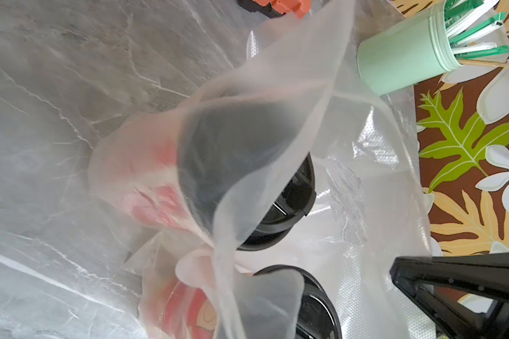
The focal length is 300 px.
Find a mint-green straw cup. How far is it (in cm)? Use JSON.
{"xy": [406, 54], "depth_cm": 50.2}
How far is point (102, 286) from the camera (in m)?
0.265
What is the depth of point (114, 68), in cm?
28.5
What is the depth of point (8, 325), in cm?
22.3
